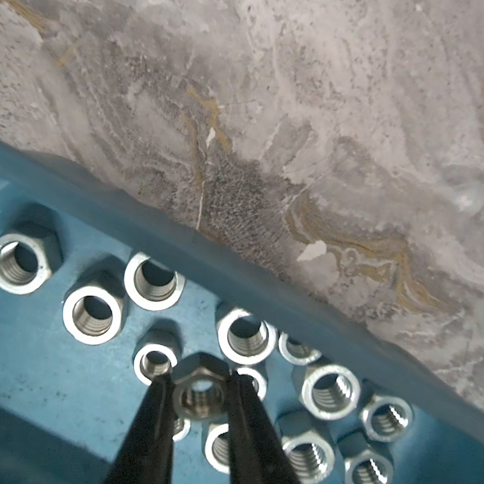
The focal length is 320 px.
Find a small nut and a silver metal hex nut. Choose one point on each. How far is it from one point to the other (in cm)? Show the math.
Small nut: pixel (369, 467), depth ≈ 14.7 cm
Silver metal hex nut: pixel (326, 384), depth ≈ 14.3 cm
Difference in the image plane ≈ 4.2 cm
Depth difference = 14.7 - 14.3 = 0.4 cm
Distance = √(difference in the image plane² + depth difference²) = √(4.2² + 0.4²) = 4.2 cm
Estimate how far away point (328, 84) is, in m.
0.126
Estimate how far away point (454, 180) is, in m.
0.131
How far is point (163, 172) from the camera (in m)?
0.133
